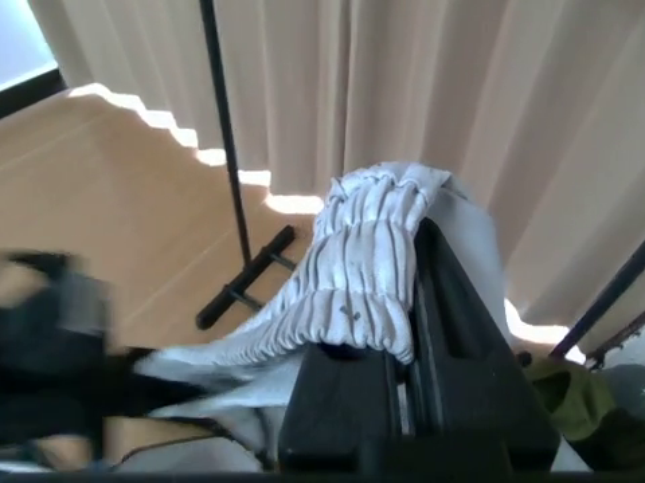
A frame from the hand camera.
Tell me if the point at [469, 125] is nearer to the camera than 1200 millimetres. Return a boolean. true
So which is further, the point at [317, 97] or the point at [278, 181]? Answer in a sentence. Between the point at [278, 181] and the point at [317, 97], the one that lies farther from the camera is the point at [278, 181].
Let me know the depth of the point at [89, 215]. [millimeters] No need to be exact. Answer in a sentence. In camera coordinates, the point at [89, 215] has a depth of 1490 millimetres.
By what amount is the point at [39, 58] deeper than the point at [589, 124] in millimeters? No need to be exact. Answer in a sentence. The distance from the camera to the point at [39, 58] exceeds that to the point at [589, 124] by 1108 millimetres.
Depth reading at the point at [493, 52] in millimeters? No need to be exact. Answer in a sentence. The point at [493, 52] is at a depth of 746 millimetres.
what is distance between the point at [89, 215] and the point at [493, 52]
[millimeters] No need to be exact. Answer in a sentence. The point at [89, 215] and the point at [493, 52] sit about 1314 millimetres from each other.
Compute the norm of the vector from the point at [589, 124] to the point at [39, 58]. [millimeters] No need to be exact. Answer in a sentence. Measured in 3D, the distance from the point at [589, 124] to the point at [39, 58] is 2010 millimetres.
